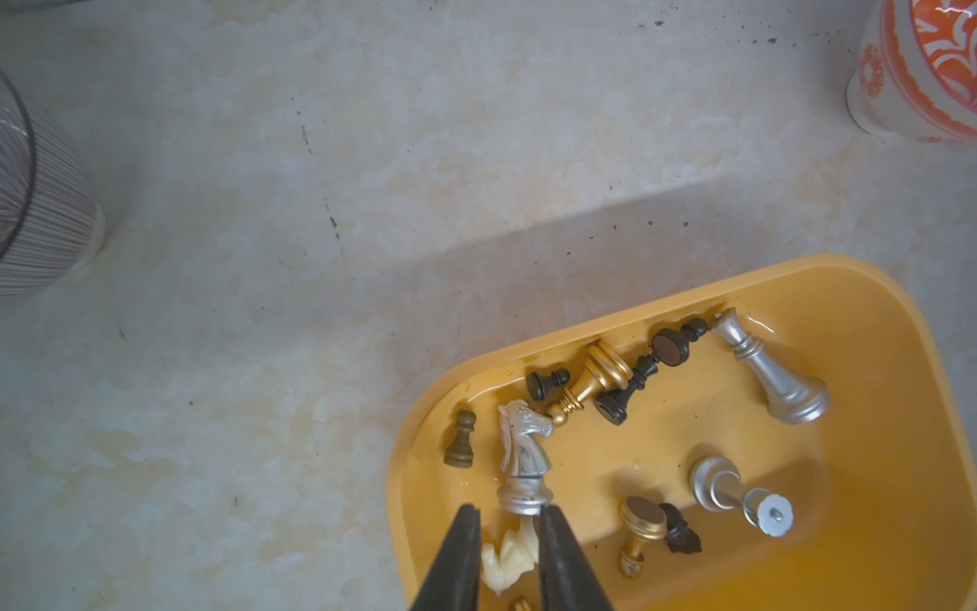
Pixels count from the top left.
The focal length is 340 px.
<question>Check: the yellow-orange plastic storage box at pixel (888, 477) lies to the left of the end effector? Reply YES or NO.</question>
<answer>NO</answer>
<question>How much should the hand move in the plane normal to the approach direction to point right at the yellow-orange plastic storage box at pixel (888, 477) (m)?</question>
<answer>Right by 0.20 m / down by 0.06 m</answer>
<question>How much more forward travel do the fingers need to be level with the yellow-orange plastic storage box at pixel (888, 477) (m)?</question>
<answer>Around 0.06 m</answer>
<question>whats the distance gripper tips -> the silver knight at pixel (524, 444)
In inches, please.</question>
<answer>Around 3 in</answer>
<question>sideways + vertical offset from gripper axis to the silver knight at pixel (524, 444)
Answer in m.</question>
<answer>Right by 0.01 m / down by 0.05 m</answer>
